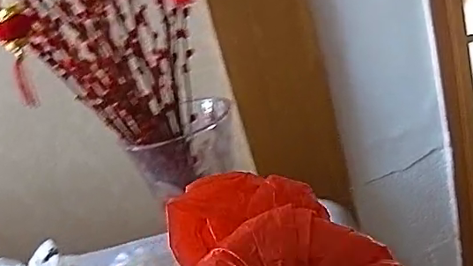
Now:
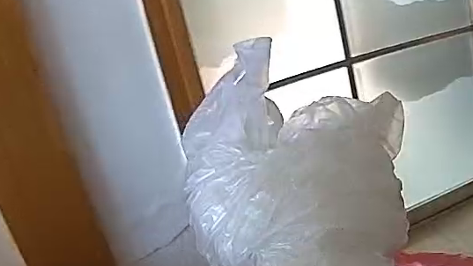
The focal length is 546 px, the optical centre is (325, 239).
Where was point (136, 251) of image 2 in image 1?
[370, 171]
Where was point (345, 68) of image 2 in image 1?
out of view
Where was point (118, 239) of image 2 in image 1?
[354, 155]
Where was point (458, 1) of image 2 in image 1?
out of view
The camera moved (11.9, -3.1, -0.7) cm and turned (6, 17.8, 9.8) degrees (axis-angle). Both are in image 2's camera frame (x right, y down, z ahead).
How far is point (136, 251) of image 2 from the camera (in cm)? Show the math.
Same point in image 1: (370, 171)
Lens distortion: too large to triangulate
Depth by eye ≈ 99.4 cm
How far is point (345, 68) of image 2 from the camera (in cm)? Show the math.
Same point in image 1: out of view, so can't triangulate
Depth by eye ≈ 137.1 cm
